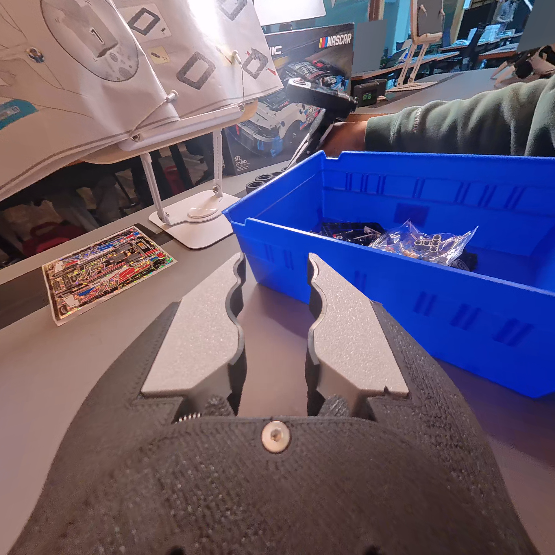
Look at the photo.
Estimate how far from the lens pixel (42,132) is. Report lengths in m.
Estimated at 0.236 metres.
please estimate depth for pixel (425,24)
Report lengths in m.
Somewhere near 0.900 metres.
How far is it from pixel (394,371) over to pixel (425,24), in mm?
Straight line: 1412 millimetres.
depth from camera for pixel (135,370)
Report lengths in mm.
About 68 millimetres from the camera.
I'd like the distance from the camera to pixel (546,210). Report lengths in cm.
It's roughly 24.1 centimetres from the lens.
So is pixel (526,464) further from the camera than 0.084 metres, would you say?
Yes
